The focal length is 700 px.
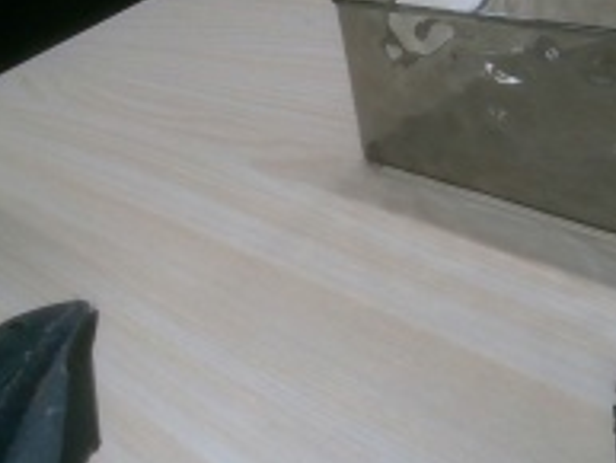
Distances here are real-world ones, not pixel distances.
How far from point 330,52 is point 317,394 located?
0.266 m

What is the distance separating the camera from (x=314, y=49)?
44.7 centimetres

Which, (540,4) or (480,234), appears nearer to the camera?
(480,234)

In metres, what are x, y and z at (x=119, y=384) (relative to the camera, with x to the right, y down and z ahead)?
(-0.068, 0.055, 0.245)

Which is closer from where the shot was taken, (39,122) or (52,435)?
(52,435)

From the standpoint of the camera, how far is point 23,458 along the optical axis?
72 millimetres

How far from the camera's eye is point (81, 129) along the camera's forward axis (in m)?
0.423

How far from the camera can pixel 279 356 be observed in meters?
0.241

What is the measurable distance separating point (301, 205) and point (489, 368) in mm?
124

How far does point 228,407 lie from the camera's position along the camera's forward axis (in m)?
0.227

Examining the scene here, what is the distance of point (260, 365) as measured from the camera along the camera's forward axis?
9.40 inches

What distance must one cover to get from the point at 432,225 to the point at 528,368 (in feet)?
0.270

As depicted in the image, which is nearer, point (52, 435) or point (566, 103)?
point (52, 435)

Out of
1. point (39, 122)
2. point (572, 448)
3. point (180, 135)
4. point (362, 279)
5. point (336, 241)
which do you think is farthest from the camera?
point (39, 122)

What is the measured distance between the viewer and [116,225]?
329 millimetres

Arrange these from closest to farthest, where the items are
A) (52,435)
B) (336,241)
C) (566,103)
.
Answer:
1. (52,435)
2. (566,103)
3. (336,241)

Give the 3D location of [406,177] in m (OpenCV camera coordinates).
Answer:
(0.044, -0.024, 0.313)

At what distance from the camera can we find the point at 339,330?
245 mm

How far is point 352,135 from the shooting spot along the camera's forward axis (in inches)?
13.83

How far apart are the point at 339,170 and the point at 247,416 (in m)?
0.143

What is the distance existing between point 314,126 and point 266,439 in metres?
0.195

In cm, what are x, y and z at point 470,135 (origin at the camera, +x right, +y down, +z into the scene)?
(6.2, -3.6, 27.2)

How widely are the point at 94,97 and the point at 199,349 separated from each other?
26.3 centimetres
